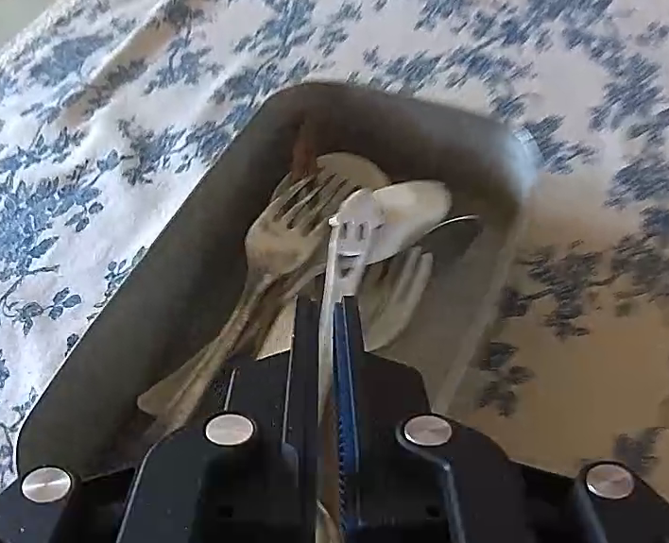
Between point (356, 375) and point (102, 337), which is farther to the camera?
point (102, 337)

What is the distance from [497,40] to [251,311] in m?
0.232

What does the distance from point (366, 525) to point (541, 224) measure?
211 mm

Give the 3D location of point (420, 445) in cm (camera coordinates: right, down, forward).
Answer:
(1.2, 2.6, 8.2)

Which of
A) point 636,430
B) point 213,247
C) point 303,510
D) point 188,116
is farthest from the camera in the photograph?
point 188,116

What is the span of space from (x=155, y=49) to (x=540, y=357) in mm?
334

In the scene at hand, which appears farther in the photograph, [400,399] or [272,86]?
[272,86]

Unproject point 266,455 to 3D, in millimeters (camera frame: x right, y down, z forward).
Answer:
(-10, 27, 82)

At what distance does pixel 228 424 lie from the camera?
0.084 m

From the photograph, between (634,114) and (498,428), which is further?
(634,114)

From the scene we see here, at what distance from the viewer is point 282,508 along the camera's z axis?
0.074 meters

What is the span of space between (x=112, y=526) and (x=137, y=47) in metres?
0.390

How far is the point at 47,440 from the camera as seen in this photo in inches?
7.33

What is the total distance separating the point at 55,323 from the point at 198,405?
0.317 feet

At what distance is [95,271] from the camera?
0.927 feet

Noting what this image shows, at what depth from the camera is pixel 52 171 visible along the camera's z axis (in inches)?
12.93

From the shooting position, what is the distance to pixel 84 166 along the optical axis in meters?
0.327

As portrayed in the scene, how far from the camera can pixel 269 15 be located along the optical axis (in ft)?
1.269

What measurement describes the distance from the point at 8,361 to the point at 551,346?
251 millimetres

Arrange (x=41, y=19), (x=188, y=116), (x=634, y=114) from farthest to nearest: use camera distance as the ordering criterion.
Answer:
(x=41, y=19), (x=188, y=116), (x=634, y=114)

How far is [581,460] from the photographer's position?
197 millimetres

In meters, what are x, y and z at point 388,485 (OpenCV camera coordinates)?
(0.008, 0.031, 0.079)

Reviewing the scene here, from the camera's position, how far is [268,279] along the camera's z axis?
0.741 ft
